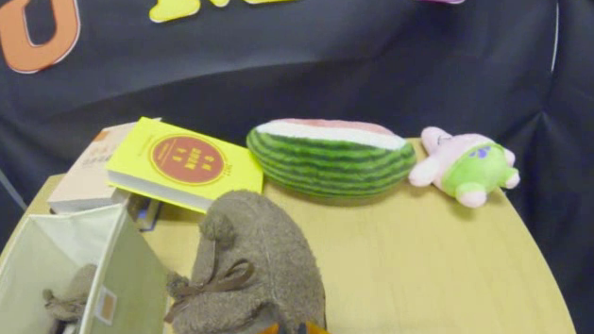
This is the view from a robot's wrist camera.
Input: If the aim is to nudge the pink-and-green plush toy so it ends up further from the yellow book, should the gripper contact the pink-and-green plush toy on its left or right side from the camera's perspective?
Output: left
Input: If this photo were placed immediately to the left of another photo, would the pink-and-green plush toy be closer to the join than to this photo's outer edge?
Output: yes
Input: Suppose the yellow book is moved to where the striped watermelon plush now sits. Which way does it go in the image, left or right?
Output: right
